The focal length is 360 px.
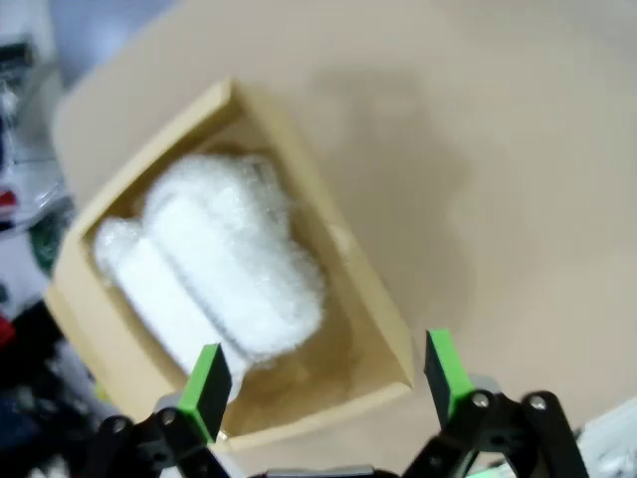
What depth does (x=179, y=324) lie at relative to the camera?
265mm

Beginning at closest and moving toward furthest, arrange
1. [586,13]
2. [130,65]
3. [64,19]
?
[586,13]
[130,65]
[64,19]

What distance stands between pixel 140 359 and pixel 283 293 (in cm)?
15.3

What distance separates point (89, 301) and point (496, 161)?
0.37 m

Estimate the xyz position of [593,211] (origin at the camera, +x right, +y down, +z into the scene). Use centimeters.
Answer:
(24.1, -2.9, 25.6)

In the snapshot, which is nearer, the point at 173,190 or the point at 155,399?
the point at 173,190

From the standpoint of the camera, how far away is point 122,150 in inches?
12.53

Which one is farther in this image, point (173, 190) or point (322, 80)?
point (322, 80)

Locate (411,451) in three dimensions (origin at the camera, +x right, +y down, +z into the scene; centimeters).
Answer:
(10.5, 24.1, 36.6)

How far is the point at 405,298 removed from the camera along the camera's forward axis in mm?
312

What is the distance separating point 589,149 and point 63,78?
189.6cm

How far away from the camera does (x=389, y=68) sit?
0.844 feet

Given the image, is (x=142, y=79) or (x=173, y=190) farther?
(x=142, y=79)

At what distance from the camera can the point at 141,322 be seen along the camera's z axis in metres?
0.28

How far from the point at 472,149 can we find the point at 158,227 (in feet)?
0.81

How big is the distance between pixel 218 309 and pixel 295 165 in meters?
0.12

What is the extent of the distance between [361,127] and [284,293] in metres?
0.14

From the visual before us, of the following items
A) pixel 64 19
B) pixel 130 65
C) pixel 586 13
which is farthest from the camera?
pixel 64 19

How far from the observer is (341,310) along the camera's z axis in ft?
1.05

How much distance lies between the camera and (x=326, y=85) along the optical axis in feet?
0.89

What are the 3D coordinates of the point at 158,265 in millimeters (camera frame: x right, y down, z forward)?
(-123, 15, 256)

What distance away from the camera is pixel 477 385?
9.8 centimetres

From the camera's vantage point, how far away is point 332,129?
280mm
